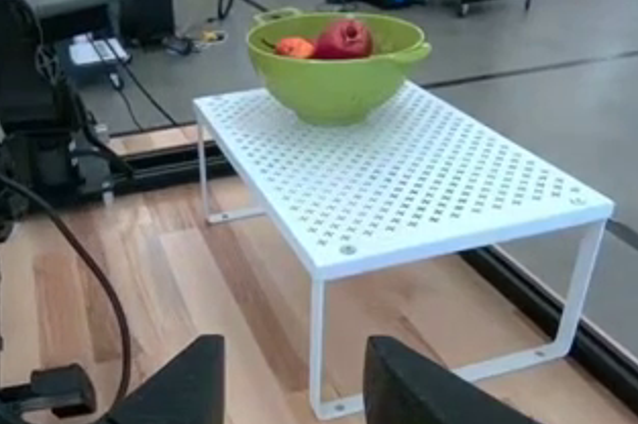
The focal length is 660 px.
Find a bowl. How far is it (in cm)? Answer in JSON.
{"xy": [329, 90], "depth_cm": 52.9}
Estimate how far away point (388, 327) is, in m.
0.56
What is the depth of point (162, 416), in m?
0.07
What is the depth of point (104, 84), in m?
3.51
